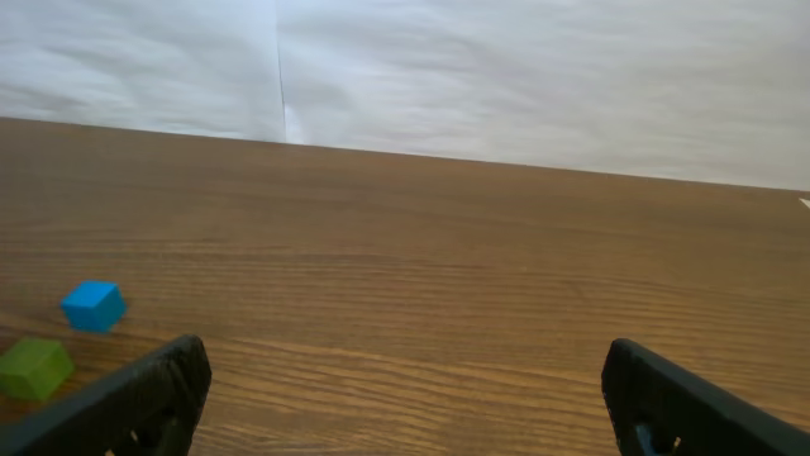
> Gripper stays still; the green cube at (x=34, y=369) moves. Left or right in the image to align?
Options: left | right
right
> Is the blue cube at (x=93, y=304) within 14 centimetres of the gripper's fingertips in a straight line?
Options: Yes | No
No
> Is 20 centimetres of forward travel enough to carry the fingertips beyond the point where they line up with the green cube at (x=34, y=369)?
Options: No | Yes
Yes
